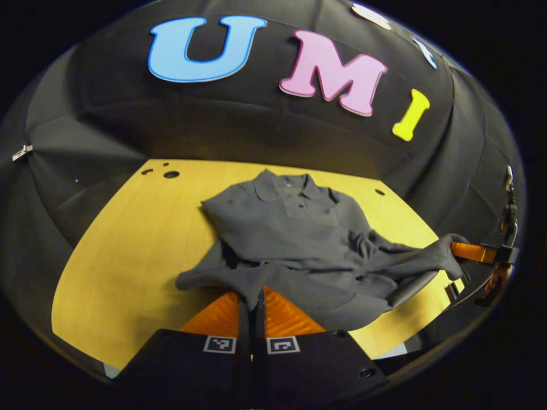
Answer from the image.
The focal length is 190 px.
1. Along the optical axis, what's the offset from the yellow wooden table located at (139,250) to the point at (280,186)? (in centimeters)
30.0 cm
2. Estimate the camera's range to the grey shirt located at (299,239). (in centimeters)
29.3 cm
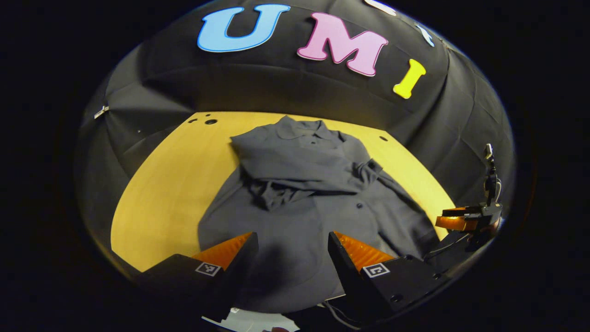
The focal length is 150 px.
3. Along the optical axis, what's the offset from the point at (261,244) to the point at (295,182)? (in centimeters)
6.4 cm
4. Estimate the camera's range to the grey collared shirt located at (304,203). (in centimeters)
26.4 cm
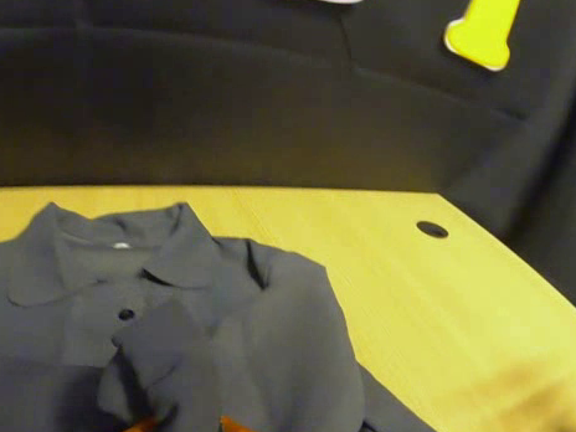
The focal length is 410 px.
5. Along the optical axis, what's the offset from the point at (56,222) to the point at (500,77)? (in centimeters)
18.4 cm
6. Estimate the camera's range to the point at (354,253). (in centimeters)
48.0 cm
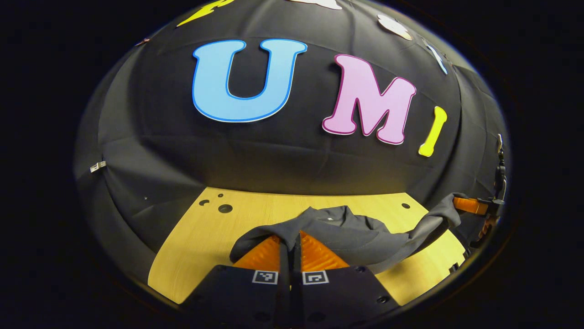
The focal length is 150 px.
7. Estimate the camera's range to the wooden worktop located at (200,242). (in centimeters)
30.7 cm
